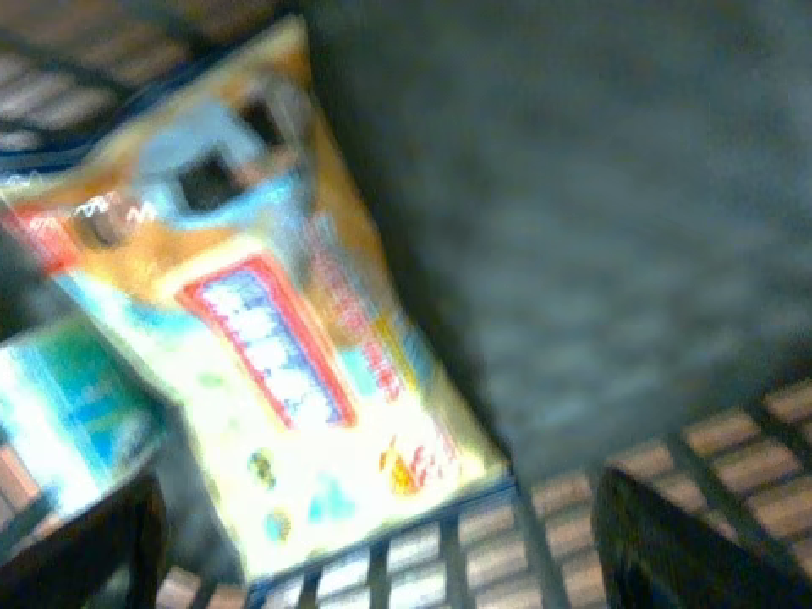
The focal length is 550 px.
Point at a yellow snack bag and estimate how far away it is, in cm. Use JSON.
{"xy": [200, 235], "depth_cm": 19.4}
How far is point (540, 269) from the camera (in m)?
0.244
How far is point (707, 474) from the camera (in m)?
0.221
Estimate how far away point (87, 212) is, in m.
0.197
